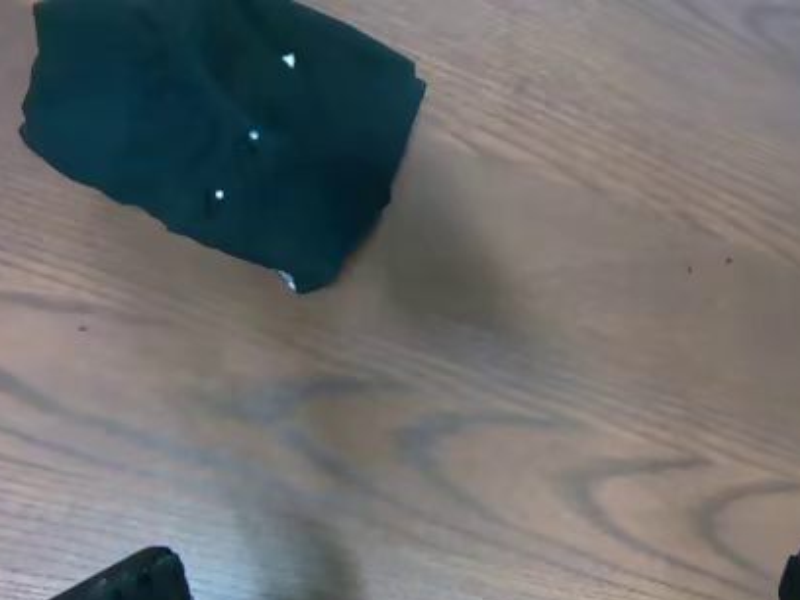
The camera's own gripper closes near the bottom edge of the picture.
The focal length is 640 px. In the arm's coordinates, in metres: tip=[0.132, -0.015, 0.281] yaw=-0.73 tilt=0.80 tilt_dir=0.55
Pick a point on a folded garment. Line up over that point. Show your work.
Folded garment: pixel (228, 134)
Going straight down, the gripper lands at: (334, 557)
Gap right in the picture ≈ -0.080 m
Gap up in the picture ≈ 0.220 m
Picture right, in the arm's axes = (cos(yaw), sin(yaw)) = (cos(-0.73), sin(-0.73)) = (0.745, -0.667)
Picture up, in the arm's axes = (-sin(yaw), cos(yaw)) = (0.667, 0.745)
Move = gap right × picture right + gap up × picture up = -0.080 × (0.745, -0.667) + 0.220 × (0.667, 0.745) = (0.087, 0.217) m
New position = tip + move = (0.132, -0.015) + (0.087, 0.217) = (0.219, 0.202) m
Length of the move = √(0.087² + 0.217²) = 0.234 m
Lined up before moving (within 0.02 m)? 0.234 ≥ 0.02, so no
